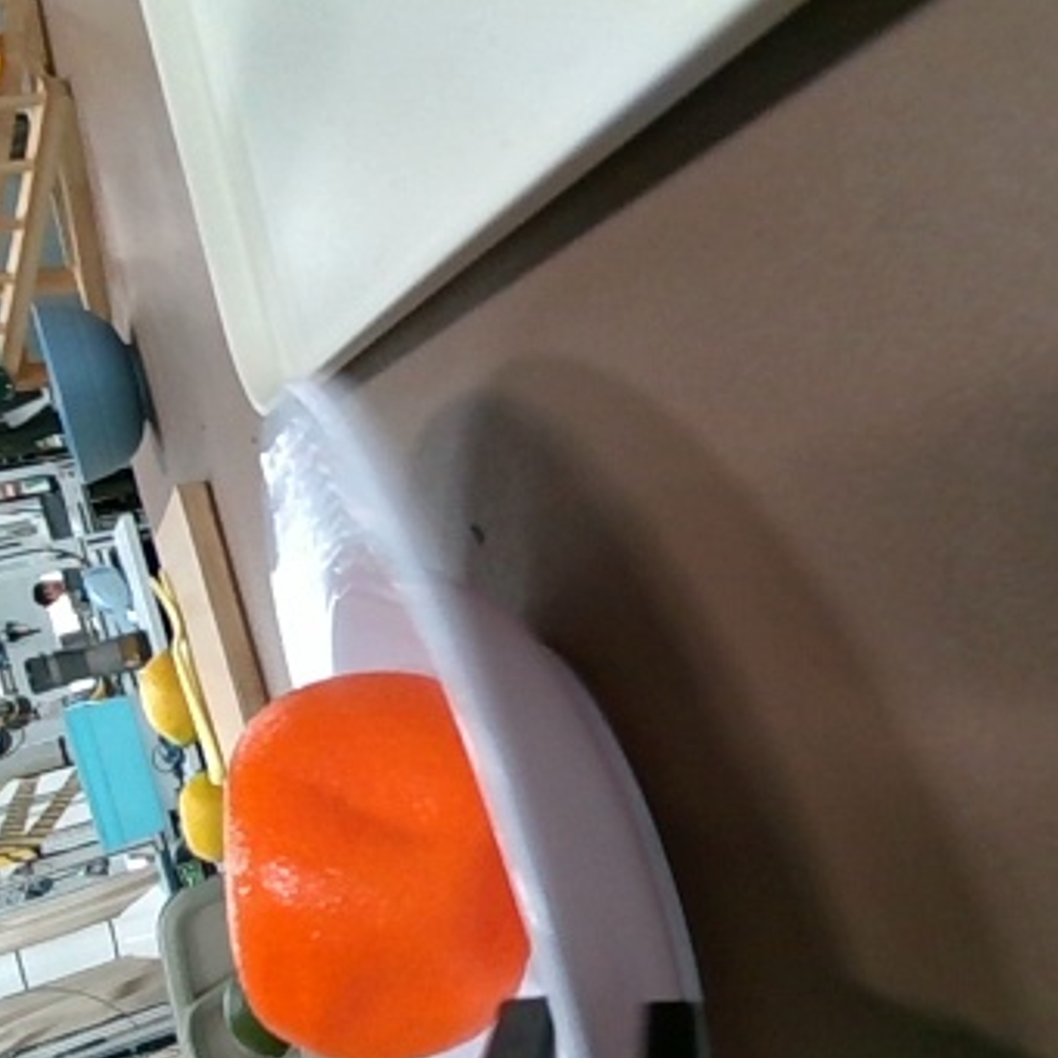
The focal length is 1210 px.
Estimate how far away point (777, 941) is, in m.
0.178
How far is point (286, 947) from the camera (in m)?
0.200
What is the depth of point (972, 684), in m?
0.124
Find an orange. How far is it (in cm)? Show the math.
Position in the image: (380, 938)
Edges: (297, 689), (415, 1055)
Apparent size = √((415 − 297)² + (1055 − 689)²) = 385 px
Actual size ≈ 6.8 cm
Depth = focal length × actual size / apparent size = 1210 × 6.8 / 385 = 21.4 cm
